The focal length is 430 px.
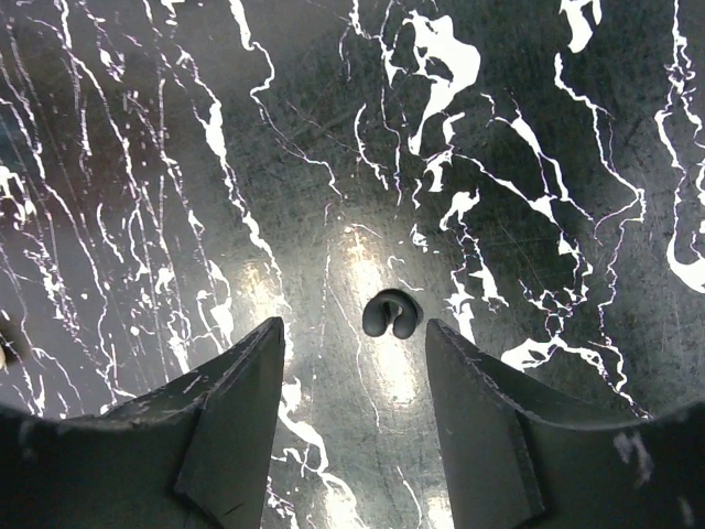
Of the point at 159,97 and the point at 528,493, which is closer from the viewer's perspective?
the point at 528,493

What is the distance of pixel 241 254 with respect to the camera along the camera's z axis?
0.248 meters

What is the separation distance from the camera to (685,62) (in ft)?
0.508

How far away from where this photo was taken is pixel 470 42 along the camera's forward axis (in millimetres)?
178

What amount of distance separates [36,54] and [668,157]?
1.132ft

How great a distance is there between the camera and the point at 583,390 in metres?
0.199

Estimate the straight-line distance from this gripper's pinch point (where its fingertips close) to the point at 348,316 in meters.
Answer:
0.085

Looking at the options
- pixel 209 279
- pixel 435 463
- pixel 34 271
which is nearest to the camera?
pixel 435 463

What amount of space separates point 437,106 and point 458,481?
15.1 cm

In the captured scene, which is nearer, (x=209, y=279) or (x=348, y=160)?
(x=348, y=160)

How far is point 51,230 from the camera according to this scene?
0.992 ft

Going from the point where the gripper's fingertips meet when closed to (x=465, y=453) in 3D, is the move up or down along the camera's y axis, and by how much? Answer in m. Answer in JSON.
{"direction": "down", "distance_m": 0.020}

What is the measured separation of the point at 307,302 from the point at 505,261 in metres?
0.107

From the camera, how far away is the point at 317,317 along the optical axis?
24.1cm

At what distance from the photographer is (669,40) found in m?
0.155

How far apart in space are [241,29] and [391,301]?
154 mm

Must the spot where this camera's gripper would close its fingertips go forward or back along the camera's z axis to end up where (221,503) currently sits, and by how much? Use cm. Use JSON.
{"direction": "back", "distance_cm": 6.8}

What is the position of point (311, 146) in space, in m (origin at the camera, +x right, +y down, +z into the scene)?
(-0.023, -0.061, 0.215)

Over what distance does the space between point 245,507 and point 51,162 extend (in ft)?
0.945

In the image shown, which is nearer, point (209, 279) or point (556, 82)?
point (556, 82)

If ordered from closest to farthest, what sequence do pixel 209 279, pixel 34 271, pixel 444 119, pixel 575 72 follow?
pixel 575 72, pixel 444 119, pixel 209 279, pixel 34 271

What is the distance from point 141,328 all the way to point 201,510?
0.255 m

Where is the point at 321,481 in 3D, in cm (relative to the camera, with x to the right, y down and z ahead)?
(-2.3, 13.5, 27.3)

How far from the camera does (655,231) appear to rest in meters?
0.172

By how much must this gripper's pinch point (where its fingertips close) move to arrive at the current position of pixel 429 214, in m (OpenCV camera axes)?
(0.036, -0.045, 0.054)

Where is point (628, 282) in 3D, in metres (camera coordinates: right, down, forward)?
(0.115, 0.006, 0.180)

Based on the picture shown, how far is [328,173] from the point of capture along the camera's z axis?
21.6 centimetres
